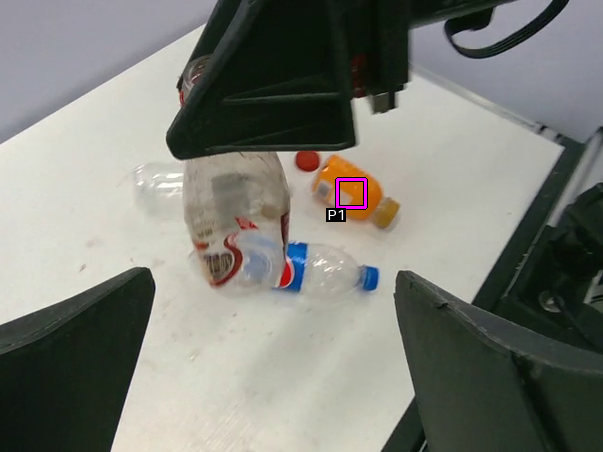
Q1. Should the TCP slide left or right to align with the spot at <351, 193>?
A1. Looks like right.

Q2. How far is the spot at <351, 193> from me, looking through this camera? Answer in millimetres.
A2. Close to 548 millimeters.

